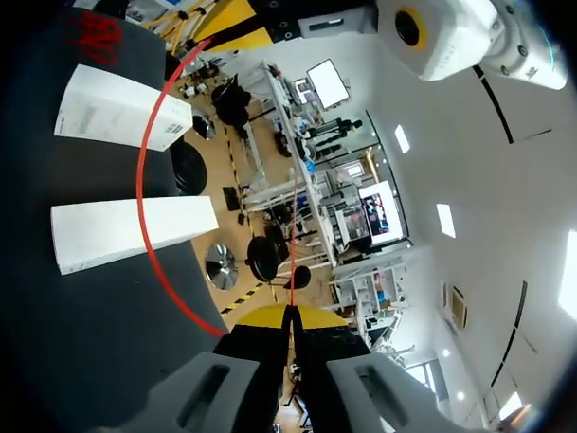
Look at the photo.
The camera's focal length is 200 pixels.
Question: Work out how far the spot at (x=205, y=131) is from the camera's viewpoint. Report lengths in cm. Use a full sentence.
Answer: Seen from the camera, the spot at (x=205, y=131) lies at a depth of 174.4 cm.

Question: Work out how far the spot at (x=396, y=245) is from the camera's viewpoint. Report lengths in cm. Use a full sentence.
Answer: Seen from the camera, the spot at (x=396, y=245) lies at a depth of 483.1 cm.

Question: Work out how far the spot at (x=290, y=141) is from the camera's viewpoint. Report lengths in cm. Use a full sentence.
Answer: Seen from the camera, the spot at (x=290, y=141) lies at a depth of 171.6 cm.

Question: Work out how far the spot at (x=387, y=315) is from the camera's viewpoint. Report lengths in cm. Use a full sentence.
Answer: Seen from the camera, the spot at (x=387, y=315) lies at a depth of 213.1 cm.

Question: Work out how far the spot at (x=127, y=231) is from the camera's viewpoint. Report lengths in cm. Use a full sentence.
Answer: Seen from the camera, the spot at (x=127, y=231) lies at a depth of 17.9 cm.

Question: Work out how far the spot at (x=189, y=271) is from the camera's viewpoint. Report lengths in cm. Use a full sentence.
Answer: Seen from the camera, the spot at (x=189, y=271) lies at a depth of 36.8 cm.

